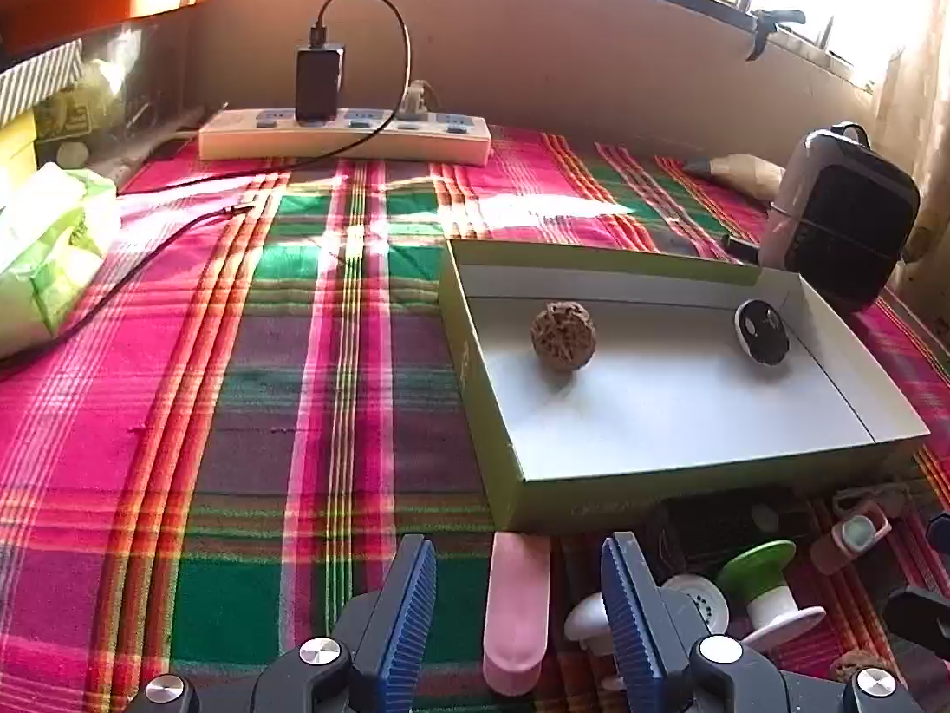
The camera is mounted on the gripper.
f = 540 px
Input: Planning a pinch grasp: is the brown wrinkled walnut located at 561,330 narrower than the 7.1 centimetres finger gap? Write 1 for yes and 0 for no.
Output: 1
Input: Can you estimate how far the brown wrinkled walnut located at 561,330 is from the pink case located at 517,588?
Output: 12.4 centimetres
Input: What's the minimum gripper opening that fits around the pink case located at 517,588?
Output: 1.7 centimetres
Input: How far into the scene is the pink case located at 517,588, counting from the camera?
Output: 14.7 centimetres
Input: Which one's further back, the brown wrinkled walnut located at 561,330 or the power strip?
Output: the power strip
